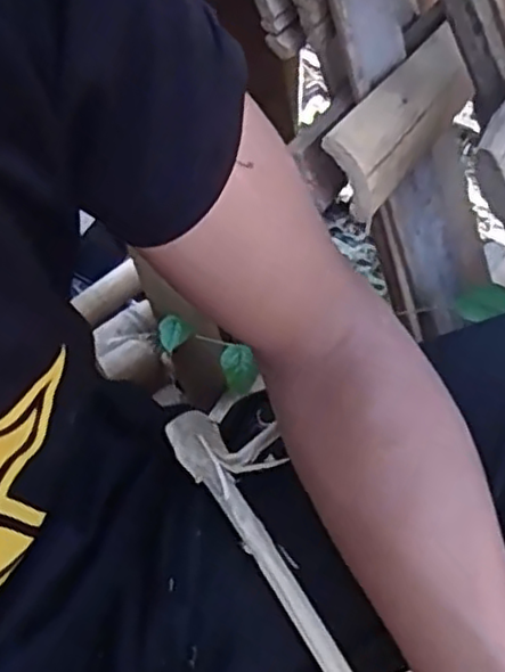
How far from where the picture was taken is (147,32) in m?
0.223

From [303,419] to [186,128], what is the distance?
0.155 metres

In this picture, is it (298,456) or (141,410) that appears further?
(141,410)

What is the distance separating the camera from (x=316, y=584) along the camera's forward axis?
377 millimetres

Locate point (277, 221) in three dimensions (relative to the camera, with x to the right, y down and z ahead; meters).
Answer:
(0.009, -0.044, 0.289)

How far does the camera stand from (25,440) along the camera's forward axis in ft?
0.919

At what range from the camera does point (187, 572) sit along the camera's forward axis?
0.409 meters

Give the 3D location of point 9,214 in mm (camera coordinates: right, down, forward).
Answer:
(-70, -35, 218)

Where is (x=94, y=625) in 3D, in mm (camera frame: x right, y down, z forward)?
(-76, 138, 380)

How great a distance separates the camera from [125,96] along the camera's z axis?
9.05 inches

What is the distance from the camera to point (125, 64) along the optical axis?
0.223 m

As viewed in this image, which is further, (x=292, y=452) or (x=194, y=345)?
(x=194, y=345)

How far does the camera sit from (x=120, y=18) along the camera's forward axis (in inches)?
8.30

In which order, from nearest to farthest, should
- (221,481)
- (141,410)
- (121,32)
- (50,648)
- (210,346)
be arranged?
(121,32) → (50,648) → (221,481) → (141,410) → (210,346)

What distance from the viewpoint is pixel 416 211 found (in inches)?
18.12

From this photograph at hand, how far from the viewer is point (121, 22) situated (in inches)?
8.35

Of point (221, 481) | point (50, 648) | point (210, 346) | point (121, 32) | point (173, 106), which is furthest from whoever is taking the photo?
point (210, 346)

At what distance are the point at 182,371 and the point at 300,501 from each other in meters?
0.284

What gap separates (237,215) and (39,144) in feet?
0.274

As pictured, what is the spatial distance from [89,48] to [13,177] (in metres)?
0.042

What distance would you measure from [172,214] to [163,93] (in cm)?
4.1

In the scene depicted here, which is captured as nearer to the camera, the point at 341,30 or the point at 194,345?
the point at 341,30

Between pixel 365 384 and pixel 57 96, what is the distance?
180 millimetres
